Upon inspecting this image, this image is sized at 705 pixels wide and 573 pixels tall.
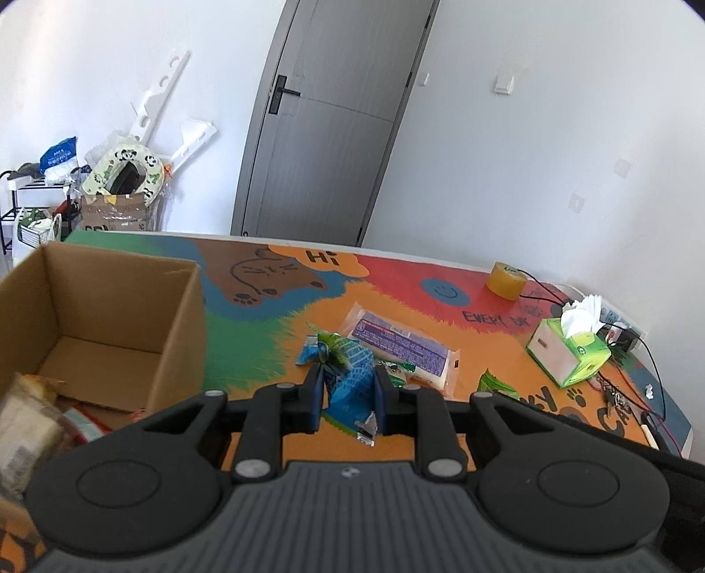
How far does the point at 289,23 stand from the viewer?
1284 millimetres

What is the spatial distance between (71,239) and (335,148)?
166.7 centimetres

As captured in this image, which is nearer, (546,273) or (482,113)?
(546,273)

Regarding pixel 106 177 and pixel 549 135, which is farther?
pixel 106 177

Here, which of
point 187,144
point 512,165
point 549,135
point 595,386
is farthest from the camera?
point 187,144

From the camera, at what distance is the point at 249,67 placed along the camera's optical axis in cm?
137.3

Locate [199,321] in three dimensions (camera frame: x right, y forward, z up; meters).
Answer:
(-0.107, 0.218, -0.019)

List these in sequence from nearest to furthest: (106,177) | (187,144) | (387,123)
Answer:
1. (106,177)
2. (187,144)
3. (387,123)

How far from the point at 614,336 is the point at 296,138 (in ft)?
5.723

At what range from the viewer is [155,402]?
121 millimetres

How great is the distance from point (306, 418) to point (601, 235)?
39.01 inches

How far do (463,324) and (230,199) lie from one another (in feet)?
5.438

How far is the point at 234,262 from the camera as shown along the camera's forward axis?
444 millimetres

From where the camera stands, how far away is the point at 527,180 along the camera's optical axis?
3.225 feet

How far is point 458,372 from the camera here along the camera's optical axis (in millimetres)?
368

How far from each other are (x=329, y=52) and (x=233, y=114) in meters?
0.634

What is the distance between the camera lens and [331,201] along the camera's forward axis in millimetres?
1986

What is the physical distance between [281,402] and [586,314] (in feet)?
1.621

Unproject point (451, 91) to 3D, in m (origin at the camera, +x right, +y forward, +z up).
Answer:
(0.509, 1.341, 1.009)

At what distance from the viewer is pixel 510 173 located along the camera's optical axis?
1053 millimetres

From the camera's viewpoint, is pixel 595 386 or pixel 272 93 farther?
pixel 272 93

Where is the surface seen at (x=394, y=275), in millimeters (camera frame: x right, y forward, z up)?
(77, 552, 33)

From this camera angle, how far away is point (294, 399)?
0.335 feet
